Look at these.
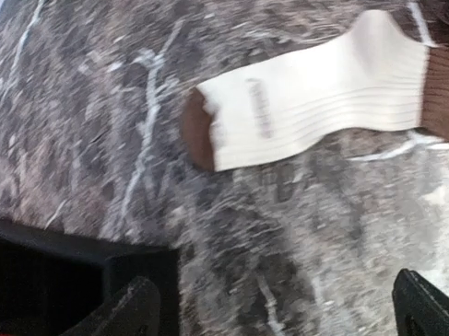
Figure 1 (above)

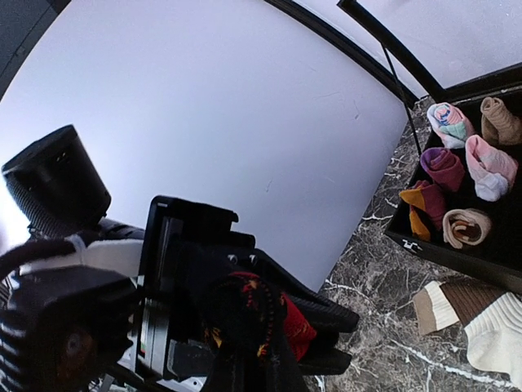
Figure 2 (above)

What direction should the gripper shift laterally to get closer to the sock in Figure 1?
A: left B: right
B: right
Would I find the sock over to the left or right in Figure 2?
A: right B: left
A: right
